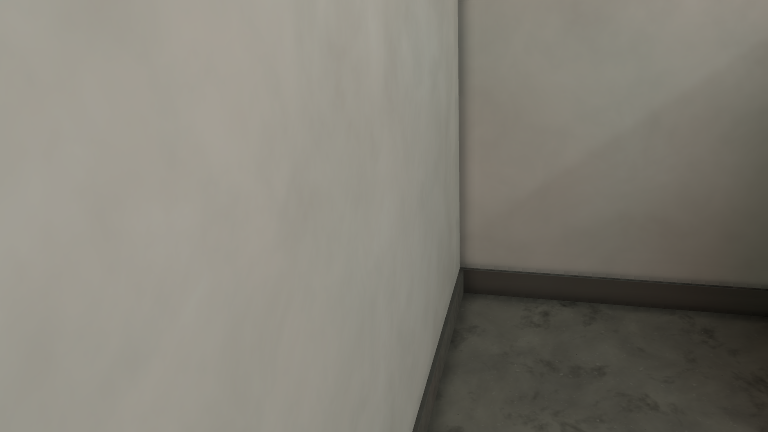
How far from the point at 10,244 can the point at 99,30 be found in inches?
5.42

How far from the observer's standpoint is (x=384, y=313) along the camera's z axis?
1.172 metres

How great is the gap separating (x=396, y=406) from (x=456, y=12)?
38.16 inches

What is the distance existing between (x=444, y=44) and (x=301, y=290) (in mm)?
976

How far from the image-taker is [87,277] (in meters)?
0.419

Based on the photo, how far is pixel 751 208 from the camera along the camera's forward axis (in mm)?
1810

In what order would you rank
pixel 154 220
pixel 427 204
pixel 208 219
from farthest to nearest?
1. pixel 427 204
2. pixel 208 219
3. pixel 154 220

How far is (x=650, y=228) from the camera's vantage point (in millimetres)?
1896

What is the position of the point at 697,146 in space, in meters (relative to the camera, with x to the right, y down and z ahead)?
(0.778, -0.172, 1.776)

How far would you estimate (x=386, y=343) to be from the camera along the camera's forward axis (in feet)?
3.931

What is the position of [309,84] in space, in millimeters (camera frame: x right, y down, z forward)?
(-80, -141, 767)

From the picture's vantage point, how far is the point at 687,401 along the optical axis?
1.629 m

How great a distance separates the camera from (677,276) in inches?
76.20

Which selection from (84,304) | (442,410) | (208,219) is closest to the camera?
(84,304)

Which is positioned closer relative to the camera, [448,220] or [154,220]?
[154,220]

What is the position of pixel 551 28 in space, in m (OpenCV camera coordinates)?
(0.407, -0.455, 1.738)

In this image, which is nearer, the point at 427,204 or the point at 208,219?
the point at 208,219

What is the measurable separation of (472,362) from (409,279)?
53.4cm

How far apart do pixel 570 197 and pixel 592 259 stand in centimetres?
19.6

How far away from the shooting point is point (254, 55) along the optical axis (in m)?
0.628

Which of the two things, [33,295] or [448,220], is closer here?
[33,295]

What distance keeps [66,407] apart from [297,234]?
372 millimetres

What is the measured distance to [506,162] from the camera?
1912mm
